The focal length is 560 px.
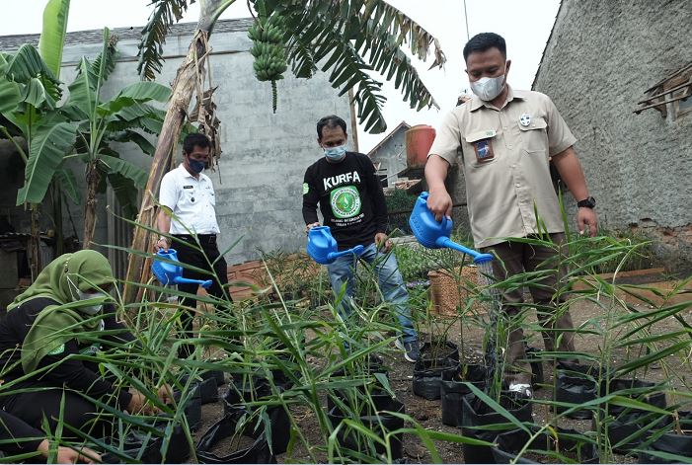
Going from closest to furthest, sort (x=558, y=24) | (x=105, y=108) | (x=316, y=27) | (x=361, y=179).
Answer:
1. (x=361, y=179)
2. (x=316, y=27)
3. (x=105, y=108)
4. (x=558, y=24)

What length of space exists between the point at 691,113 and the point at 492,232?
3734 mm

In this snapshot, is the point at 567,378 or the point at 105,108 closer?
the point at 567,378

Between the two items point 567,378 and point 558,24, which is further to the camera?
point 558,24

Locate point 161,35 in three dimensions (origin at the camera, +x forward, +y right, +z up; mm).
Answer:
(6117, -2029, 2170)

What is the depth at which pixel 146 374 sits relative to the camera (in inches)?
68.4

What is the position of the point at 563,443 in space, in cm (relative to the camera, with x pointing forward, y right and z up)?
(155, 61, -59)

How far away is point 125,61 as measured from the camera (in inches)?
362

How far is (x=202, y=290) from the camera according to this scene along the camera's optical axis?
5531 millimetres

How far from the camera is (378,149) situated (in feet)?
114

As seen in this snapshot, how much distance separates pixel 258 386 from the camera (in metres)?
2.54

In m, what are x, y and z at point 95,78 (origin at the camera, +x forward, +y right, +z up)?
(7.81, -3.52, 2.16)

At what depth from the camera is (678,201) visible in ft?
18.7

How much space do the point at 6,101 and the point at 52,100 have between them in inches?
24.1

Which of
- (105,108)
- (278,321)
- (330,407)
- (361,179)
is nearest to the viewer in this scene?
(278,321)

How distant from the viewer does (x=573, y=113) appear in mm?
8227

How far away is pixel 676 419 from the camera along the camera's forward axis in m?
1.33

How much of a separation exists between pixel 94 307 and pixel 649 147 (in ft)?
19.4

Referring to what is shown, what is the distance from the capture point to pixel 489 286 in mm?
1587

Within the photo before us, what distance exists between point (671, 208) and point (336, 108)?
202 inches

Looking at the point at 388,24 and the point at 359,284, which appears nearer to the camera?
the point at 359,284

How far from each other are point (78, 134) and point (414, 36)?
4.86 m

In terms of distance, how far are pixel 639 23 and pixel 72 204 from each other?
874 cm
